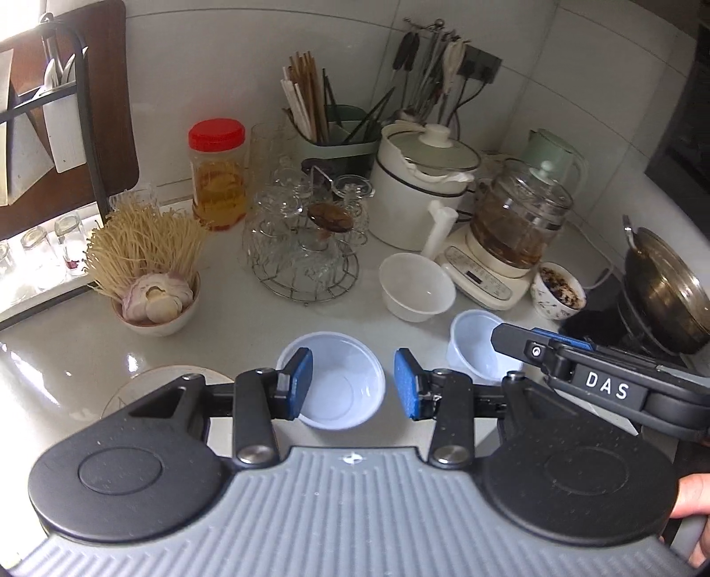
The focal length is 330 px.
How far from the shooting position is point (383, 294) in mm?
472

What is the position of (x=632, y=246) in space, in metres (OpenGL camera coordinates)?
(0.586, 0.066, -0.515)

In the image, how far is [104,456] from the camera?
4.7 cm

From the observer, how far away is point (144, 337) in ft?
1.189

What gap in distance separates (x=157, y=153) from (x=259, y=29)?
10.39 inches

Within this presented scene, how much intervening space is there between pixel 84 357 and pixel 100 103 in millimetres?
334

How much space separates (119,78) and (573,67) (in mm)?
1155

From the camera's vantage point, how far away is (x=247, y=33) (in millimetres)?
397

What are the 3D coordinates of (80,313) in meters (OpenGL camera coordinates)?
(-0.387, -0.051, -0.348)

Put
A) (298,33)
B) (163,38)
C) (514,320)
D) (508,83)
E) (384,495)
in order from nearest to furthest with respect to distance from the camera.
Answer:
1. (384,495)
2. (163,38)
3. (298,33)
4. (514,320)
5. (508,83)

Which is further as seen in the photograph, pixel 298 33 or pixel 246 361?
pixel 298 33

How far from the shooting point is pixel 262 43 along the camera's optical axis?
423mm

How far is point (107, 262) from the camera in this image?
30.4cm

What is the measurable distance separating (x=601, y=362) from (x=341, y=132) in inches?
21.52

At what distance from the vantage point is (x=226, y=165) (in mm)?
466

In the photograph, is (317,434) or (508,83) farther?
(508,83)

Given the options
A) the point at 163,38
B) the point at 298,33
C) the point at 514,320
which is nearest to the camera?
the point at 163,38

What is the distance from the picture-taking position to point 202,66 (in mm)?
397

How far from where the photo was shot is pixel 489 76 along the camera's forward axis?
0.744 meters

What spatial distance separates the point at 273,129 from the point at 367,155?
180 millimetres

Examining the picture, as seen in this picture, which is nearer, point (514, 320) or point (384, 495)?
point (384, 495)

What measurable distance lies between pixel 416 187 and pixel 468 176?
0.084 metres

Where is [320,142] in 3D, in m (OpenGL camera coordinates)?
(-0.057, 0.227, -0.523)
